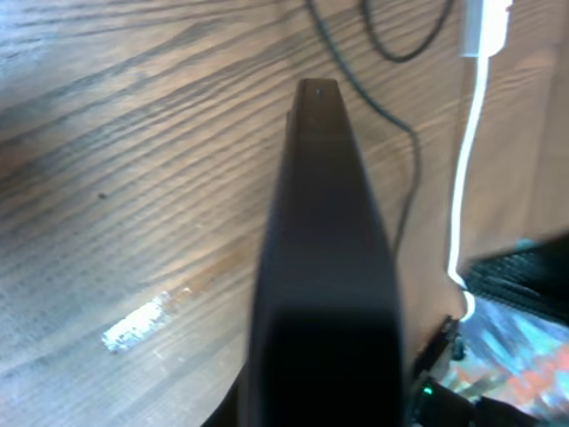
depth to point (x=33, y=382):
183mm.
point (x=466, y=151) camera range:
492mm.
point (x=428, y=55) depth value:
369mm.
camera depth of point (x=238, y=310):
271mm.
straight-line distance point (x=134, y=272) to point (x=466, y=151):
439mm.
